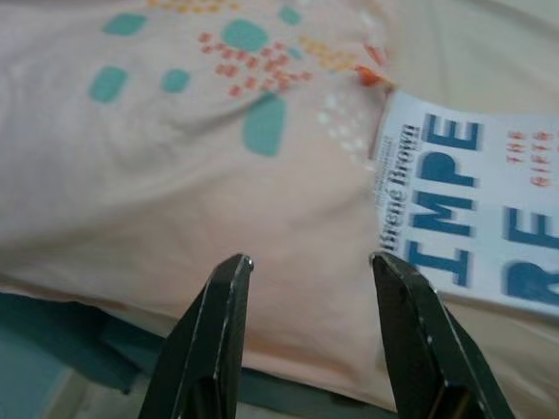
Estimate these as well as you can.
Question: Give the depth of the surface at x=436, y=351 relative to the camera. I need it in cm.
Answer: I'd say 7.1 cm.

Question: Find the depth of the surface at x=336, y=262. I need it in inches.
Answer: Looks like 8.5 in.

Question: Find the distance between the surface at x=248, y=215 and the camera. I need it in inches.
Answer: Looks like 8.1 in.

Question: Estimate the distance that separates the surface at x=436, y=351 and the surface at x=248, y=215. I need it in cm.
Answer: Approximately 14.4 cm.

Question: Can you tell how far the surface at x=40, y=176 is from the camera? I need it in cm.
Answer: It's about 20.1 cm away.

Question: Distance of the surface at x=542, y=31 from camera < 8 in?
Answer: No

